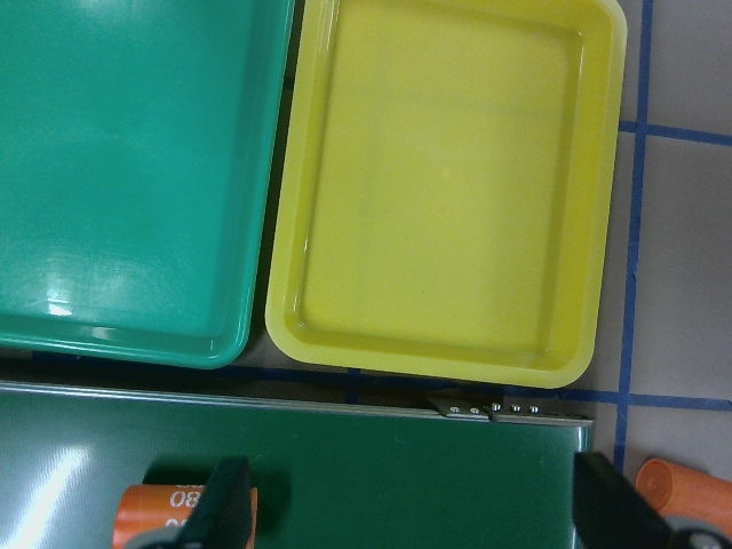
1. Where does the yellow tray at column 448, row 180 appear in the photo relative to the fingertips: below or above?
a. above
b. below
a. above
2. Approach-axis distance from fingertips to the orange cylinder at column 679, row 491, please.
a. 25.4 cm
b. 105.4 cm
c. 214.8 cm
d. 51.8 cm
a. 25.4 cm
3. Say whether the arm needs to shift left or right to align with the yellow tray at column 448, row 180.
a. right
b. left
a. right
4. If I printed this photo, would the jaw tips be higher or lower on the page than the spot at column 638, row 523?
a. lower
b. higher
b. higher
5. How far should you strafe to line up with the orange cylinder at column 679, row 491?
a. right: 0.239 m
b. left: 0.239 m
a. right: 0.239 m
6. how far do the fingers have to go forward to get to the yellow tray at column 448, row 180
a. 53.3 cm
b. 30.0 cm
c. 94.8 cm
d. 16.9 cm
b. 30.0 cm
